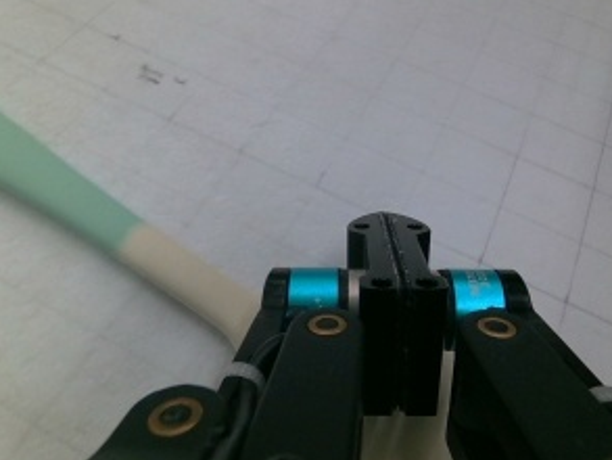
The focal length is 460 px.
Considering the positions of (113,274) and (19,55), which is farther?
(19,55)

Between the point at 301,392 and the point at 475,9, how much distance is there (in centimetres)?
16.6

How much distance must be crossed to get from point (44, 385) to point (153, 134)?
0.070 m

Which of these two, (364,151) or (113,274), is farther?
(364,151)

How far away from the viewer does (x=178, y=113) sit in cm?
13.7

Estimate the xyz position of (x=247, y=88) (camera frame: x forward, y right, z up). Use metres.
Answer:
(0.143, -0.018, 0.044)

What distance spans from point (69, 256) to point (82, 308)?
0.57 inches

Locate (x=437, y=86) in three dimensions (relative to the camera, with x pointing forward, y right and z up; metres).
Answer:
(0.147, 0.044, 0.047)

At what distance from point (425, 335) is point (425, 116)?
0.286 ft

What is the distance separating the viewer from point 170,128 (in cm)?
13.5

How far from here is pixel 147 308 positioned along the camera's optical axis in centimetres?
10.9

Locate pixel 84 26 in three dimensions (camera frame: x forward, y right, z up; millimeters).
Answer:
(154, -72, 67)

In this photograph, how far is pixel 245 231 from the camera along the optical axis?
119 mm

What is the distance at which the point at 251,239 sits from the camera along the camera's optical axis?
11.8 cm

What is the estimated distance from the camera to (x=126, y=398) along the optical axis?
0.099 m

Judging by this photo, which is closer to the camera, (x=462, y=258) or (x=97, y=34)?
(x=462, y=258)

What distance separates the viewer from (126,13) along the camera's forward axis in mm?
158

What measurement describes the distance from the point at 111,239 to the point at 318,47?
3.60 inches

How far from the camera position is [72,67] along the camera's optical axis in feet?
0.476

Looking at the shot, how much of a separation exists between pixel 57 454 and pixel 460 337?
0.271 feet

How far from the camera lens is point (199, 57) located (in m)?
0.149
